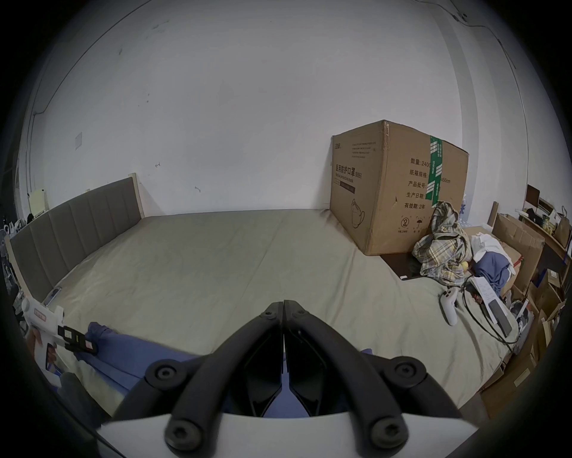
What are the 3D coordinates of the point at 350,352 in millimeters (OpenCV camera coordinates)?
(26, 50, 55)

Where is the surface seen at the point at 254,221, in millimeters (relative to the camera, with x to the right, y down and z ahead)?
(-171, -46, 905)

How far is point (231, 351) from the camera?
0.056m

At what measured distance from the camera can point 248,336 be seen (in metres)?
0.068

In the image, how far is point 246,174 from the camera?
3.011ft

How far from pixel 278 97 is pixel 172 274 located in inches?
37.76

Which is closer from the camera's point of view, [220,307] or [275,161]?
[220,307]

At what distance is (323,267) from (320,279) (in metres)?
0.067

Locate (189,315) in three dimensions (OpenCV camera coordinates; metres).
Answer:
(-0.242, 0.215, 0.345)

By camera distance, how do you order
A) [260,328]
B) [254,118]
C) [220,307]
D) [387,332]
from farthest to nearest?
1. [254,118]
2. [220,307]
3. [387,332]
4. [260,328]

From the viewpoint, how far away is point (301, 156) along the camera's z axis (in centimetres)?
87.2

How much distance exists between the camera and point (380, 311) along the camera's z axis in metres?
0.361

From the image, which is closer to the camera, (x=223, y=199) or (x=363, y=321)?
(x=363, y=321)

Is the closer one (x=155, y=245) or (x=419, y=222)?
(x=419, y=222)

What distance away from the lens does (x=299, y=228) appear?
80.3 centimetres

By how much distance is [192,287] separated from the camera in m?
0.437

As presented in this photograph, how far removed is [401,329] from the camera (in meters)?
0.300

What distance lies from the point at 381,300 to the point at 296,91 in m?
1.005

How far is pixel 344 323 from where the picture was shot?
0.340 m

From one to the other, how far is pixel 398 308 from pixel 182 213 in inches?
49.25

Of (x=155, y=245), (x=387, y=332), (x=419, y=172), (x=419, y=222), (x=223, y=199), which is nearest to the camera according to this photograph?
(x=387, y=332)

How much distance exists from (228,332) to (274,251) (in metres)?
0.354

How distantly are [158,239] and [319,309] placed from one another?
2.695ft
